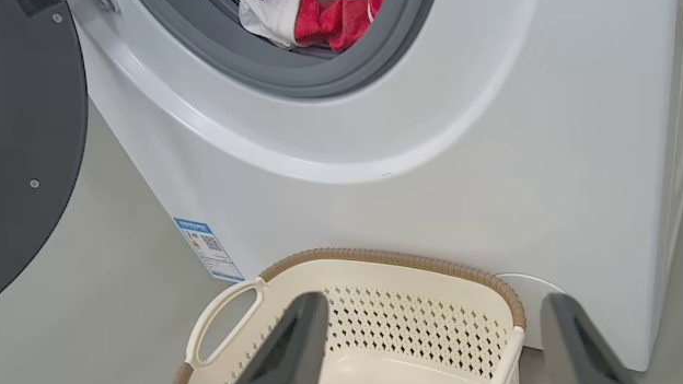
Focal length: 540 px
what depth is pixel (600, 102) at
Measure in centimeters. Roughly is fine. Digits only.
=> 31
is pixel (493, 212) closer than 60 centimetres to the camera
=> Yep
Which is farther away in this picture, pixel (336, 128) or pixel (678, 16)?
=> pixel (336, 128)
What's the length of the vector from pixel (678, 16) to pixel (80, 128) in centimeters? Roughly is fine. Digits only.
=> 48
